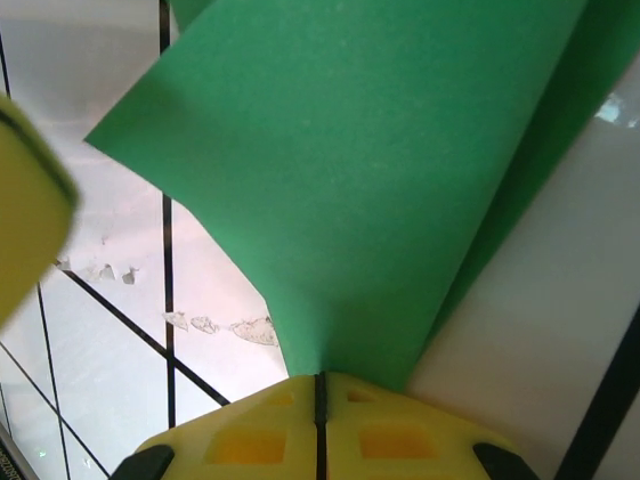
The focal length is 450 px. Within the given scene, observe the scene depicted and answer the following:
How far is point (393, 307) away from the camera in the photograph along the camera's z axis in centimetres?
7.5

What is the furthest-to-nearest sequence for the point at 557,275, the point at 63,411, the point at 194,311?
the point at 63,411 → the point at 194,311 → the point at 557,275

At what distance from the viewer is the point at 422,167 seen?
62 millimetres

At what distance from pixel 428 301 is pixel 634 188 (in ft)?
0.104

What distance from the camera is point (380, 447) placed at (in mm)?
73

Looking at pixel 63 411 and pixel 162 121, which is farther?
pixel 63 411

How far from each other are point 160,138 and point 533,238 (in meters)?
0.065

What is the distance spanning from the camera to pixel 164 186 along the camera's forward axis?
3.58 inches

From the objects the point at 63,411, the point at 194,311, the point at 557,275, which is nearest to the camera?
the point at 557,275

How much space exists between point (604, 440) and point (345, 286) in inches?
1.69

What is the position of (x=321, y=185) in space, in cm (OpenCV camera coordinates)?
(0.0, -0.9, 7.1)

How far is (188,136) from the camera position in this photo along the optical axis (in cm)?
7.9

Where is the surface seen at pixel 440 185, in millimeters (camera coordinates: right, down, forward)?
(16, -8, 62)

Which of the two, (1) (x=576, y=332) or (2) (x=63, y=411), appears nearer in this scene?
(1) (x=576, y=332)

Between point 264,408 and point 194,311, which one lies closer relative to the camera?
point 264,408

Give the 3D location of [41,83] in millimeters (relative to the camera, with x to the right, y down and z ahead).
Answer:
(-91, -51, 143)

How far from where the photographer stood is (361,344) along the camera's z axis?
0.083 m

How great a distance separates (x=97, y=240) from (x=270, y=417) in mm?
103

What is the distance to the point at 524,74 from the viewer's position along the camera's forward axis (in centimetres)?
5.2

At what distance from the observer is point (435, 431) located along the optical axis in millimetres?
68

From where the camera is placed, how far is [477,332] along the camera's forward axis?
7.1 centimetres

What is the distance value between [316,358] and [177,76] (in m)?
0.059
